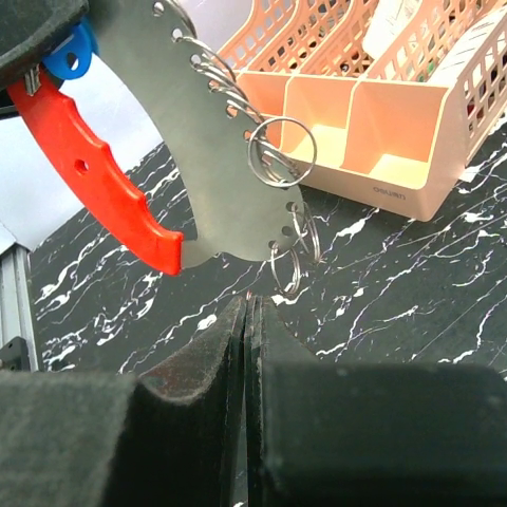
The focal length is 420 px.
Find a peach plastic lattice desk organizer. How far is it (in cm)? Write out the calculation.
Position in the image: (398, 120)
Opposite edges: (399, 33), (399, 213)
Apparent size = 213 - 33 = 180 px
Actual size ~ 16.3 cm
Distance = focal length * actual size / apparent size = 420 * 16.3 / 180 = 38.0 cm
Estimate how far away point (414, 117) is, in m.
0.348
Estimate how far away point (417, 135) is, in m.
0.363
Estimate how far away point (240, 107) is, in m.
0.139
